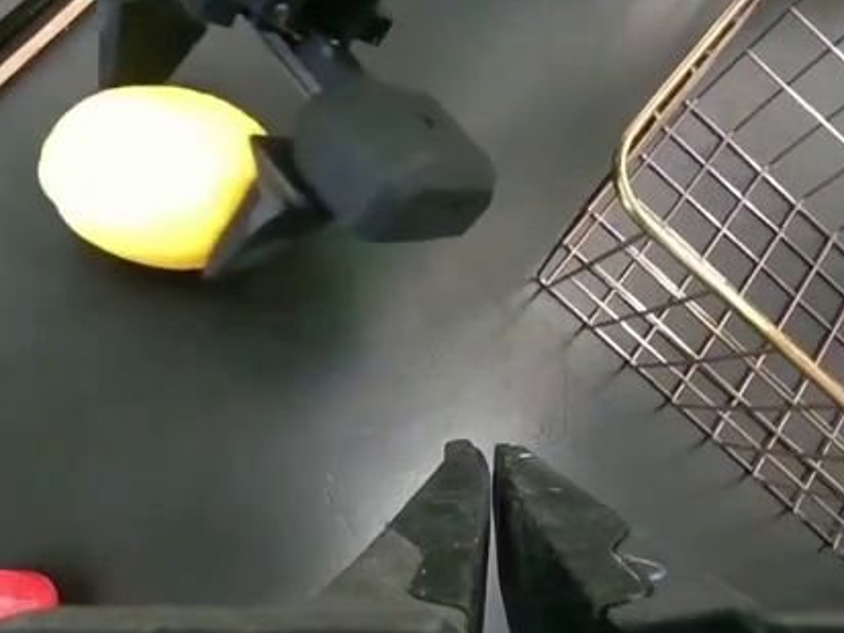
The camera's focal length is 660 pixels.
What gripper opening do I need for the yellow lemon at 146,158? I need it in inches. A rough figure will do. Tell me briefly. Somewhere near 3 inches.
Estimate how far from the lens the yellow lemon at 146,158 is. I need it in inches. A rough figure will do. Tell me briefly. Depth: 9 inches.
